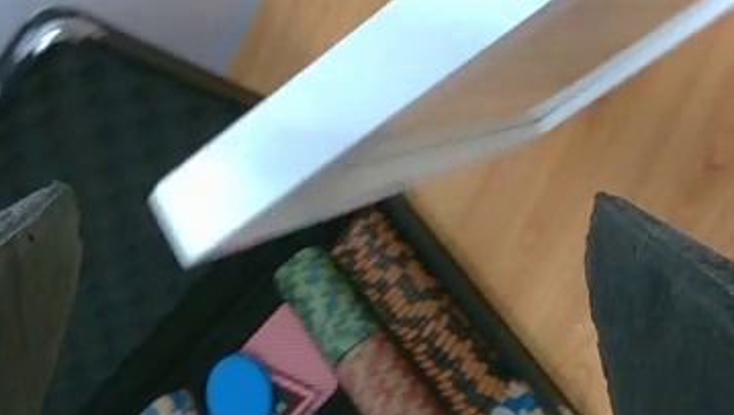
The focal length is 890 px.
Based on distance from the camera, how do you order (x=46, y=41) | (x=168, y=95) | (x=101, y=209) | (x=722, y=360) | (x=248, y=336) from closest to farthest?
1. (x=722, y=360)
2. (x=46, y=41)
3. (x=168, y=95)
4. (x=101, y=209)
5. (x=248, y=336)

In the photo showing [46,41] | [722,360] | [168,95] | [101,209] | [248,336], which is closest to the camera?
[722,360]

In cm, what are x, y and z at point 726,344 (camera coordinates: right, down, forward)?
(3.9, 1.5, 10.0)

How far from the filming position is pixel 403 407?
1.640ft

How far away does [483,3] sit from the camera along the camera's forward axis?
0.572 feet

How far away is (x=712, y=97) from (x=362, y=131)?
335 mm

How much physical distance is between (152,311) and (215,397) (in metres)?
0.07

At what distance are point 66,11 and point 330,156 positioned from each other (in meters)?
0.26

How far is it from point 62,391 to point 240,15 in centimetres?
28.5

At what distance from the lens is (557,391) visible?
48.4 cm

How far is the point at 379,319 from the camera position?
523 millimetres

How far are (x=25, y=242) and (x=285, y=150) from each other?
0.08 metres

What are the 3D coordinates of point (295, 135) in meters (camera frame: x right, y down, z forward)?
(-0.016, -0.016, 0.192)

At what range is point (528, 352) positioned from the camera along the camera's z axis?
1.629ft

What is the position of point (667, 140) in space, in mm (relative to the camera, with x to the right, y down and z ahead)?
(160, -37, 477)

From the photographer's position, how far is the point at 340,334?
52.0cm

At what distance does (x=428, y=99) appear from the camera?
0.19 m

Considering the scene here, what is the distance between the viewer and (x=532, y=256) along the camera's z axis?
51.2 cm

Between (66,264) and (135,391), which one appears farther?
(135,391)

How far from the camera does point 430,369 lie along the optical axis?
1.642 ft

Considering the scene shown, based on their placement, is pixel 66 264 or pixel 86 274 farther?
pixel 86 274

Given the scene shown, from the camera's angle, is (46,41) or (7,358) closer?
(7,358)

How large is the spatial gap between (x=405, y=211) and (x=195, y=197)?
0.33 metres
